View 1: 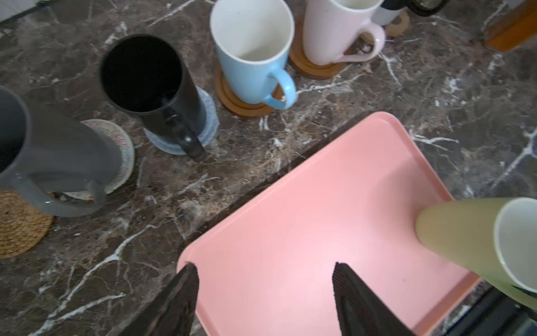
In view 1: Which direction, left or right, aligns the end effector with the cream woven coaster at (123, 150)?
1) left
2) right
1
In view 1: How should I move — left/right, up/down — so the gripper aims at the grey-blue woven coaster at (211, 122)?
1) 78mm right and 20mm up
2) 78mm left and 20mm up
2
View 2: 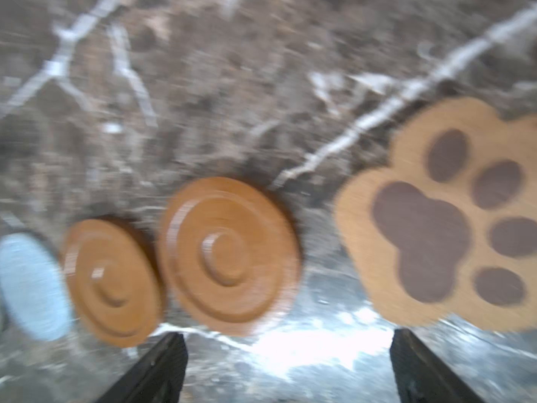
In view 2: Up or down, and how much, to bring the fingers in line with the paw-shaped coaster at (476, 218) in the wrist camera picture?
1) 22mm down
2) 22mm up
2
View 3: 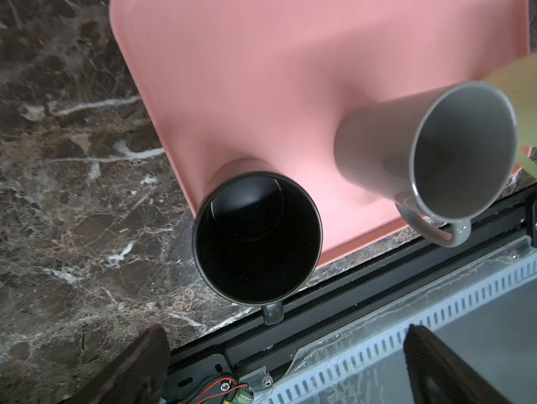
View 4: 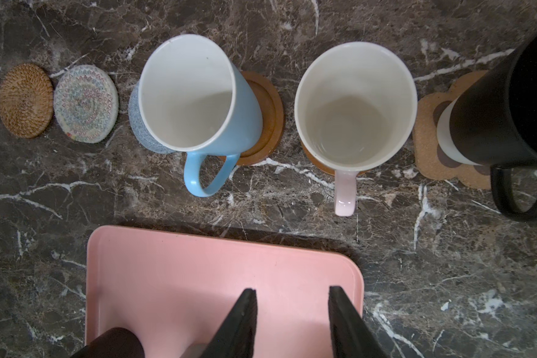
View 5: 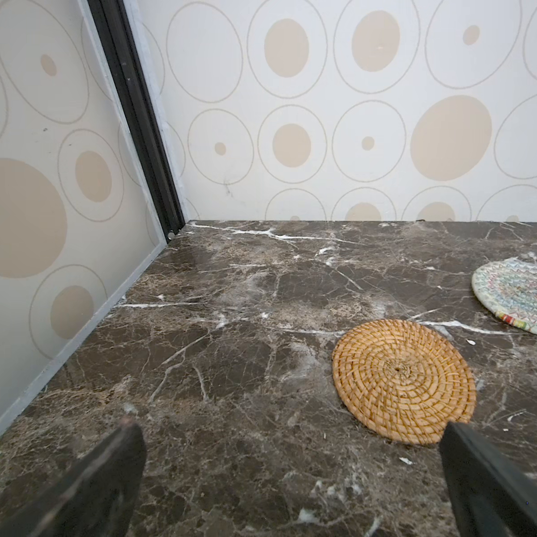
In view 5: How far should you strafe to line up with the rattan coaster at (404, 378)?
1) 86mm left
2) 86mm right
2
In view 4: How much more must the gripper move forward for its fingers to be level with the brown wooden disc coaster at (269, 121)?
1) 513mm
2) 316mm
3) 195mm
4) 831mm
3
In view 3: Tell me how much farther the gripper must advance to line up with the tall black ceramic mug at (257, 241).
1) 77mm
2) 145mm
2
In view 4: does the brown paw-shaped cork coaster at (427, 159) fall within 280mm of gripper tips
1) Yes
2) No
1
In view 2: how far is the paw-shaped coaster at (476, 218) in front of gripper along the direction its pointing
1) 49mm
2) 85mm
1
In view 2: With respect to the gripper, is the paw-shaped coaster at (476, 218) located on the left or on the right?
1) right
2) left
1
